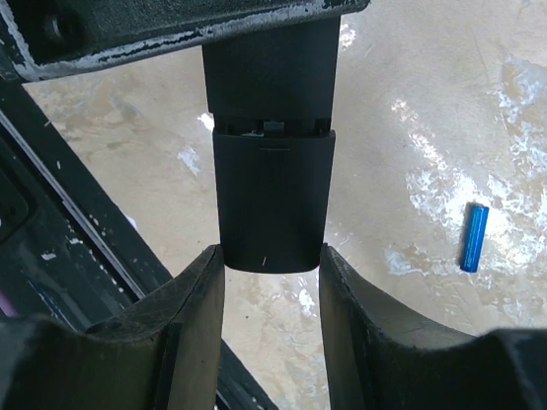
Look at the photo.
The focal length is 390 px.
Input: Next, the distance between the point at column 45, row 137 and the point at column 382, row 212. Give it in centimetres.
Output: 26.0 cm
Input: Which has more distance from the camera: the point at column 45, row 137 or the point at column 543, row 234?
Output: the point at column 45, row 137
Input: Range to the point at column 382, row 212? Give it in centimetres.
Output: 25.7 cm
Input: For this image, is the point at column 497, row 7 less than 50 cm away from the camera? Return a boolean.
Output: true
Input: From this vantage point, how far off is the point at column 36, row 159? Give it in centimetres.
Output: 30.6 cm
